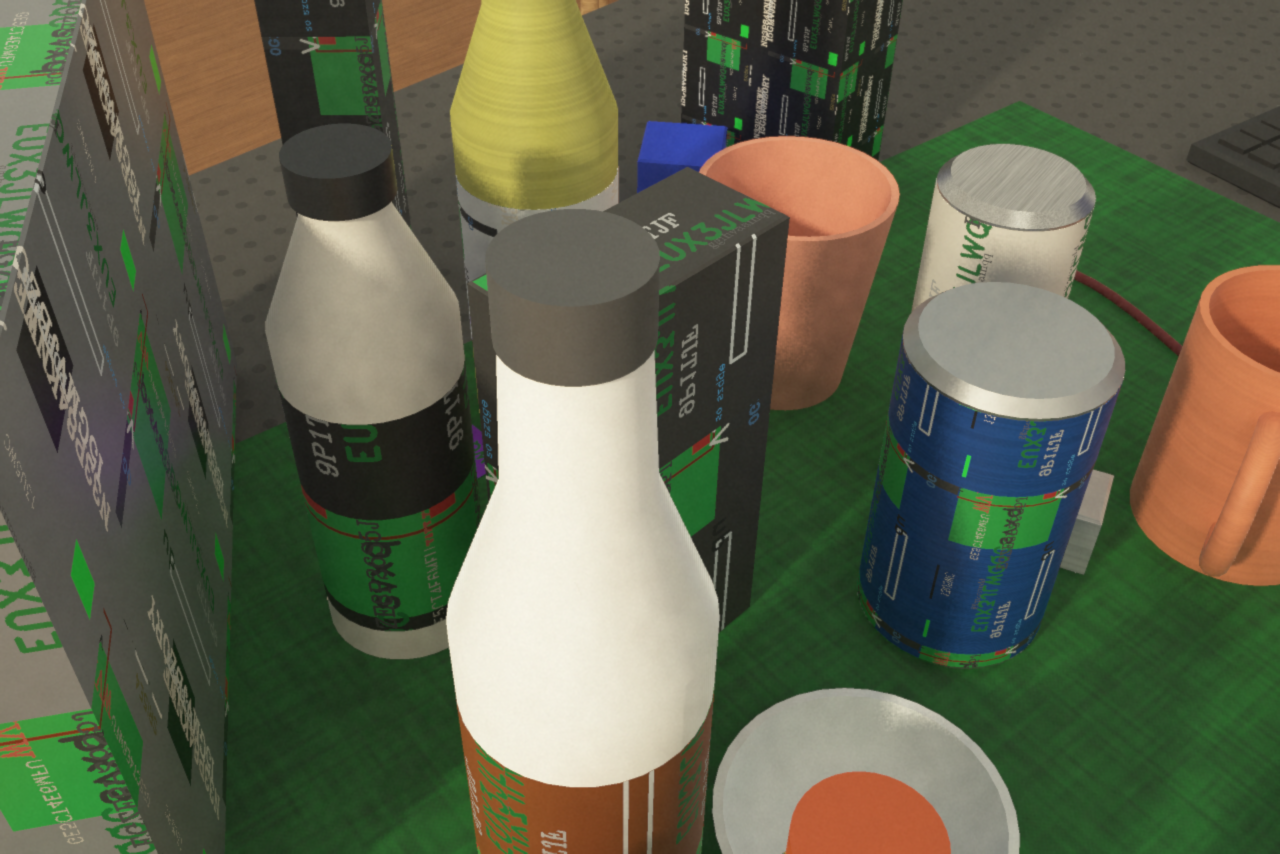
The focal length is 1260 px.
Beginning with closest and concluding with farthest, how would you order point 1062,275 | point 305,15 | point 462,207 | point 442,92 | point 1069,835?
point 1069,835 → point 1062,275 → point 462,207 → point 305,15 → point 442,92

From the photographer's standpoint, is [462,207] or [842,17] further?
[842,17]

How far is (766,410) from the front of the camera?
39.5 centimetres

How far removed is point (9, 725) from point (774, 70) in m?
0.475

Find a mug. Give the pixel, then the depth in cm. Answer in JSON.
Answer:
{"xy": [1218, 436], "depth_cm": 44.1}

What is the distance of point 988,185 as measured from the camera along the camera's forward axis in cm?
42.4

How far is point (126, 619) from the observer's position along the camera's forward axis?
1.000 ft

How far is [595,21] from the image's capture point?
84.4cm

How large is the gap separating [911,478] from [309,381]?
18.5cm

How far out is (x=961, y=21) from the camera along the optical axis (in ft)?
2.789

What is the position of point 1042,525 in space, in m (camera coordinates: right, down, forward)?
(0.124, 0.030, 0.391)

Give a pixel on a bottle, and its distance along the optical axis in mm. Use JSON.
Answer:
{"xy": [373, 395], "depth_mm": 362}

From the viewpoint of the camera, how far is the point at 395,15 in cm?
227.7

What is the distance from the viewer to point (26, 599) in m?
0.242

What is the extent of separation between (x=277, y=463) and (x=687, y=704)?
29.5cm

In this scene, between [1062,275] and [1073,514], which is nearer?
[1073,514]

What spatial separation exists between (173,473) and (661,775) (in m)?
0.193

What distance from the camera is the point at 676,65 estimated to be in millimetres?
796

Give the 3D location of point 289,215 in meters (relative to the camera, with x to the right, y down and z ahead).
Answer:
(-0.183, -0.110, 0.660)
